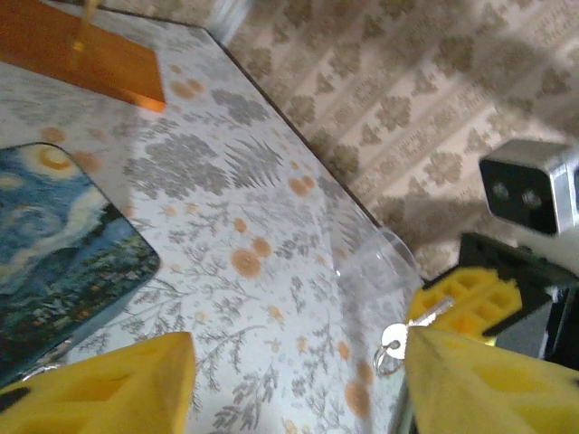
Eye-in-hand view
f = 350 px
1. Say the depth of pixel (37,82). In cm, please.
37.9 cm
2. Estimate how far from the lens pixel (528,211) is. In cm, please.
17.5 cm
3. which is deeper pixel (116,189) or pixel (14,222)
pixel (116,189)
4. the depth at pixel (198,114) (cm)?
53.9 cm
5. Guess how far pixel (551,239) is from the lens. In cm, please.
19.3 cm
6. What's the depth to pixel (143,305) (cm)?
30.9 cm
